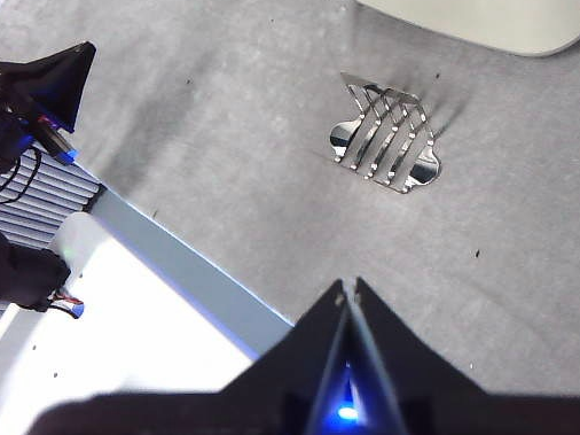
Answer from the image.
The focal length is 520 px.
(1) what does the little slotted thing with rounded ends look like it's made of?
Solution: shiny metal
(2) Looking at the image, how far left or right of the fingertips is the rack at (385, 138) in cm?
Solution: 3.3 cm to the right
(3) How far should the end effector advance along its axis to be level with the rack at (385, 138) in cm?
Solution: around 35.2 cm
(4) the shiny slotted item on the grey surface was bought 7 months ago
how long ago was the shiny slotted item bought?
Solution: 7 months ago
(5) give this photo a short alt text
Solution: slotted rack on a grey surface, seen from above
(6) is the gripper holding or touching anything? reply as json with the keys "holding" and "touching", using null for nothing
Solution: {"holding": null, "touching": null}
